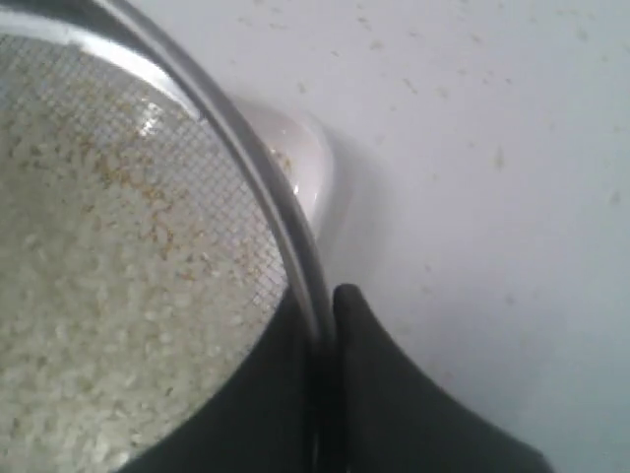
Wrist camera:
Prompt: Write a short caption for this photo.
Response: A metal mesh strainer holding small pale grains is seen close up over a white surface, with dark gripper fingers at its rim.

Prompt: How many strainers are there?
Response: There is one strainer in view.

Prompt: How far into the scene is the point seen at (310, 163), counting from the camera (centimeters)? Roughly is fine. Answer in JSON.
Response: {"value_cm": 20}

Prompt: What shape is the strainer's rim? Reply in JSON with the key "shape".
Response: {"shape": "round"}

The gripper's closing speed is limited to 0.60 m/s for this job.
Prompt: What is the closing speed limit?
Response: The closing speed limit is 0.60 m/s.

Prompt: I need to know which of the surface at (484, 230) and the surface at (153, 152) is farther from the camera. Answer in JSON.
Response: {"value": "surface at (484, 230)"}

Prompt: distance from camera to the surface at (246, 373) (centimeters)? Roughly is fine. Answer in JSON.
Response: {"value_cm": 9}

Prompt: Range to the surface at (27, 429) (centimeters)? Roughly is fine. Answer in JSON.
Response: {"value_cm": 13}

